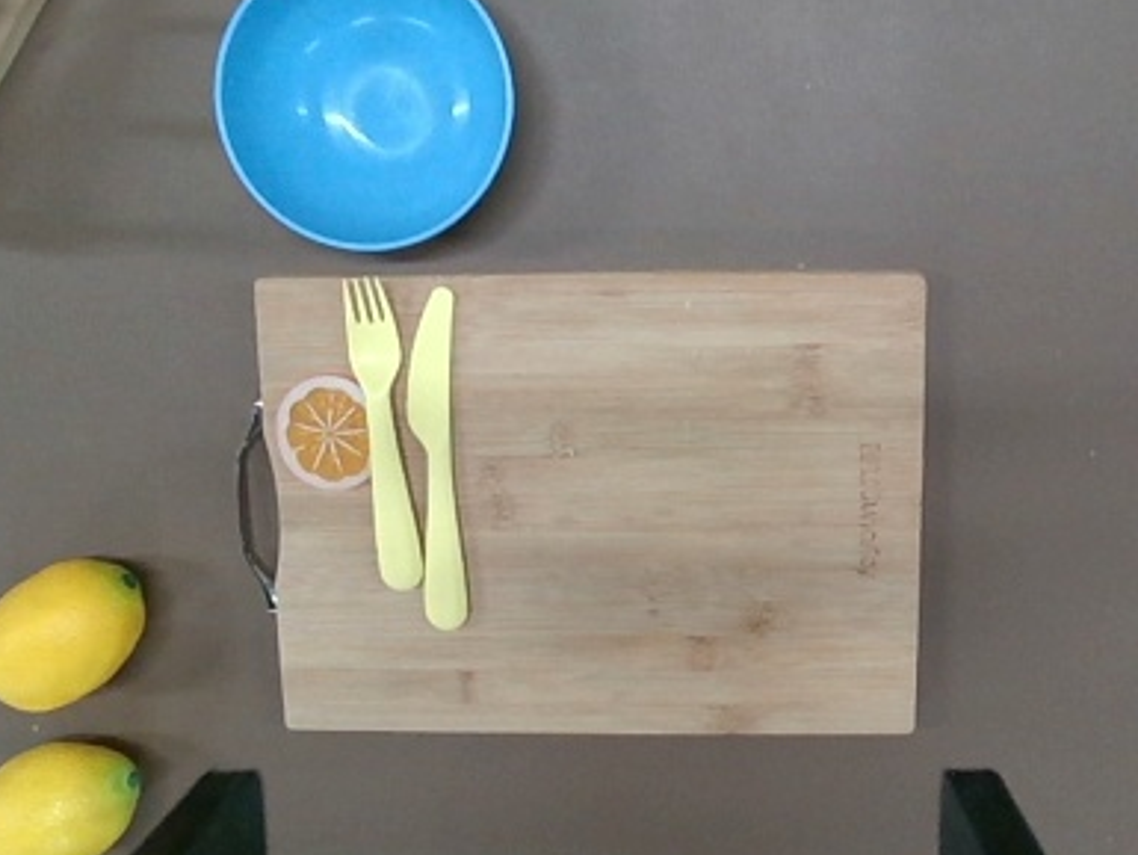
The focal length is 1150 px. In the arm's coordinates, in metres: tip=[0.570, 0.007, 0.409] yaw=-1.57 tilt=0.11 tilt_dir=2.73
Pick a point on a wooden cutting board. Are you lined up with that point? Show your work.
Wooden cutting board: at (690, 451)
Where the gripper would land: (691, 339)
Gap right in the picture ≈ -0.001 m
Gap up in the picture ≈ -0.055 m
Picture right, in the arm's axes = (cos(yaw), sin(yaw)) = (cos(-1.57), sin(-1.57)) = (0.001, -1.000)
Picture up, in the arm's axes = (-sin(yaw), cos(yaw)) = (1.000, 0.001)
Move = gap right * picture right + gap up * picture up = -0.001 * (0.001, -1.000) + (-0.055) * (1.000, 0.001) = (-0.055, 0.001) m
Target = tip + move = (0.570, 0.007) + (-0.055, 0.001) = (0.515, 0.008) m
Length of the move = sqrt((-0.055)^2 + 0.001^2) = 0.055 m
Lined up (within 0.02 m)? 0.055 >= 0.02, so no
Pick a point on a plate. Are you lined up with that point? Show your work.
Plate: at (362, 69)
Where the gripper would land: (691, 339)
Gap right in the picture ≈ -0.154 m
Gap up in the picture ≈ 0.130 m
Picture right, in the arm's axes = (cos(yaw), sin(yaw)) = (cos(-1.57), sin(-1.57)) = (0.001, -1.000)
Picture up, in the arm's axes = (-sin(yaw), cos(yaw)) = (1.000, 0.001)
Move = gap right * picture right + gap up * picture up = -0.154 * (0.001, -1.000) + 0.130 * (1.000, 0.001) = (0.130, 0.154) m
Target = tip + move = (0.570, 0.007) + (0.130, 0.154) = (0.700, 0.161) m
Length of the move = sqrt(0.130^2 + 0.154^2) = 0.202 m
Lined up (within 0.02 m)? 0.202 >= 0.02, so no
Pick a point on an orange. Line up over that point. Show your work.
Orange: at (323, 439)
Where the gripper would land: (691, 339)
Gap right in the picture ≈ -0.182 m
Gap up in the picture ≈ -0.047 m
Picture right, in the arm's axes = (cos(yaw), sin(yaw)) = (cos(-1.57), sin(-1.57)) = (0.001, -1.000)
Picture up, in the arm's axes = (-sin(yaw), cos(yaw)) = (1.000, 0.001)
Move = gap right * picture right + gap up * picture up = -0.182 * (0.001, -1.000) + (-0.047) * (1.000, 0.001) = (-0.047, 0.182) m
Target = tip + move = (0.570, 0.007) + (-0.047, 0.182) = (0.523, 0.189) m
Length of the move = sqrt((-0.047)^2 + 0.182^2) = 0.188 m
Lined up before moving (within 0.02 m)? 0.188 >= 0.02, so no
